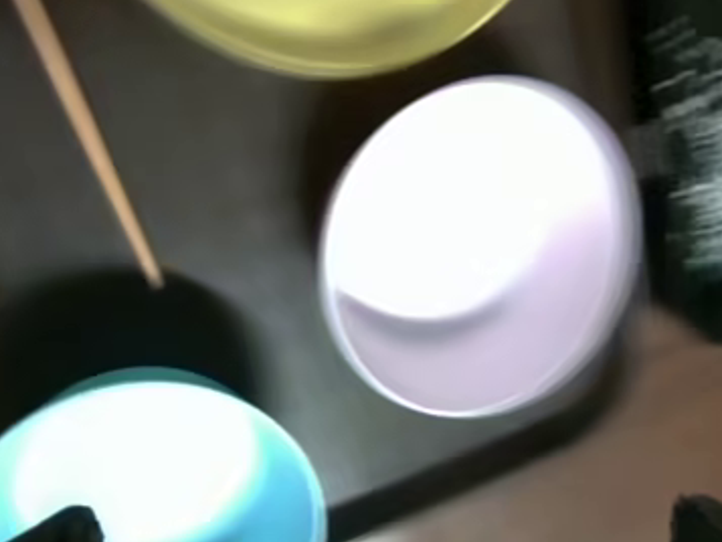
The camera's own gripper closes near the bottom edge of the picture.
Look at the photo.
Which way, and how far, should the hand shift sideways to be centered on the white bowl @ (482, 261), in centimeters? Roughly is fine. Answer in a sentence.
The left-right offset of the white bowl @ (482, 261) with respect to the end effector is 5 cm right.
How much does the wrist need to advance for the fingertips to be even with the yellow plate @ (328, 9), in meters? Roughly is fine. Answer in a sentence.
The forward distance from the fingertips along the gripper's pointing direction to the yellow plate @ (328, 9) is 0.19 m.
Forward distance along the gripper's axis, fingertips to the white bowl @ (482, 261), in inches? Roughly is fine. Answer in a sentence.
Looking down the gripper's axis, the fingertips are behind the white bowl @ (482, 261) by 7 in.
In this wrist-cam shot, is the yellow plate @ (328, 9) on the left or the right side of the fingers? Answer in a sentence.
The side of the gripper that the yellow plate @ (328, 9) is on is the left.
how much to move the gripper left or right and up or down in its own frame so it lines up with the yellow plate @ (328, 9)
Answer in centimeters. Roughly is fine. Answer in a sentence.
In the end effector's frame, pointing the fingers straight at the yellow plate @ (328, 9) calls for a shift of 2 cm left and 6 cm up.
